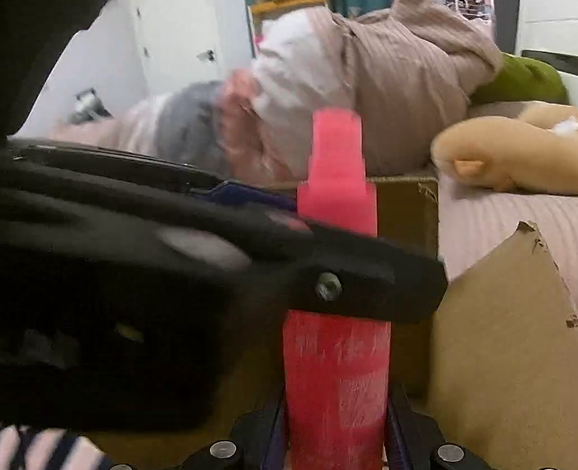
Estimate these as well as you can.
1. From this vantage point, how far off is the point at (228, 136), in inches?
25.0 inches
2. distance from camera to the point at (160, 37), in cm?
292.2 centimetres
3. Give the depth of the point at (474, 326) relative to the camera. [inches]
5.1 inches
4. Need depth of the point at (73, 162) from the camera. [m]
0.083 metres
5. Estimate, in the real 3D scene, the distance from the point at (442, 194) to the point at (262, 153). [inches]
13.2 inches
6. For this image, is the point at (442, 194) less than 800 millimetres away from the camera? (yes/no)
Yes
